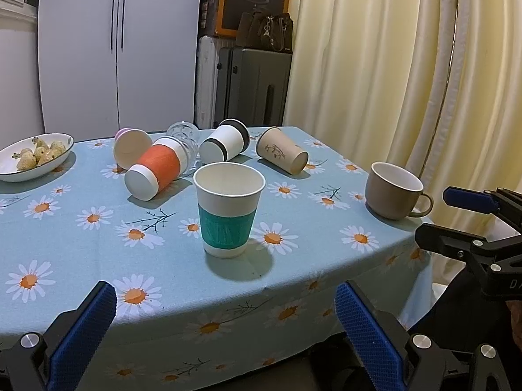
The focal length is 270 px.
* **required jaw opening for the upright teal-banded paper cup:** 6.1 centimetres
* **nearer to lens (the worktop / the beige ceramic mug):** the worktop
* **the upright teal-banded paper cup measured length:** 10.5 centimetres
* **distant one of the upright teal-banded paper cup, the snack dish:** the snack dish
